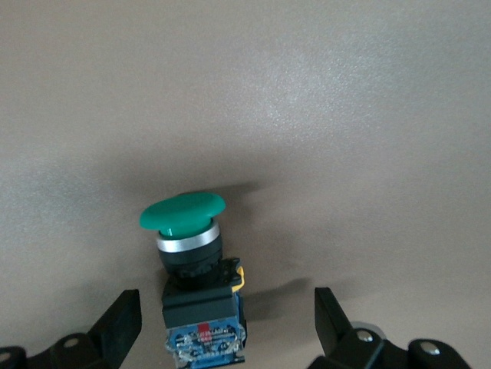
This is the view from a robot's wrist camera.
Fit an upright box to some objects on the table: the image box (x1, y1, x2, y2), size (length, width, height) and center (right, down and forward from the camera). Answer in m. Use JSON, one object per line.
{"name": "green push button switch", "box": [140, 192, 226, 239], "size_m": [0.037, 0.016, 0.024], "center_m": [-0.028, 0.014, 0.140]}

